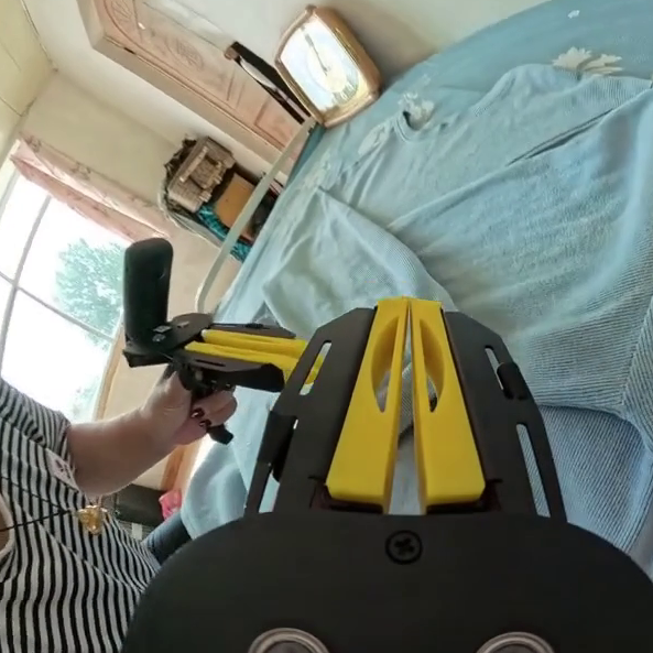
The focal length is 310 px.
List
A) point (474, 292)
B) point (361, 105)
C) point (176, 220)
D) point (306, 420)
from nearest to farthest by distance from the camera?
1. point (306, 420)
2. point (474, 292)
3. point (361, 105)
4. point (176, 220)

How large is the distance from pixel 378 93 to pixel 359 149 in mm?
296

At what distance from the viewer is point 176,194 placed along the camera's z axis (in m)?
2.188

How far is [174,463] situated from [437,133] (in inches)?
162.03

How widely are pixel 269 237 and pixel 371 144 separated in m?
0.469

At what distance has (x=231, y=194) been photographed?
2.417 meters

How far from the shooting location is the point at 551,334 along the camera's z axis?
156mm

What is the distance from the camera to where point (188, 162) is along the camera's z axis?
2.114m

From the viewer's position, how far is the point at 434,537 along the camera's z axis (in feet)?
0.148

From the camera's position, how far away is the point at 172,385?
0.797ft

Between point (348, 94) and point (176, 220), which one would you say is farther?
point (176, 220)

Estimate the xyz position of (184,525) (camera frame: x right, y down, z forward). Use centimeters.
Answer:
(-27.3, 35.1, 47.1)

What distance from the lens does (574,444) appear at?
124mm

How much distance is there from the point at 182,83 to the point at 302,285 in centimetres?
229.3

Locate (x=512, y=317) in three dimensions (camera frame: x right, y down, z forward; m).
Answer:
(0.132, -0.005, 0.192)

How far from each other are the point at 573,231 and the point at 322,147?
1.033 meters

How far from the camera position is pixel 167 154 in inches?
107.36

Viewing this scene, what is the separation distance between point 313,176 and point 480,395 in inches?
38.15

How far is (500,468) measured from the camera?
0.057 meters

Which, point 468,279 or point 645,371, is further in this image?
point 468,279

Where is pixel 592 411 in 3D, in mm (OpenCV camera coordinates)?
(142, 51, 123)

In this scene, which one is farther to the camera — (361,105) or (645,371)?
(361,105)

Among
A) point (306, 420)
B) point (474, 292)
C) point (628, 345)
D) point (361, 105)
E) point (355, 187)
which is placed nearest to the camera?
point (306, 420)
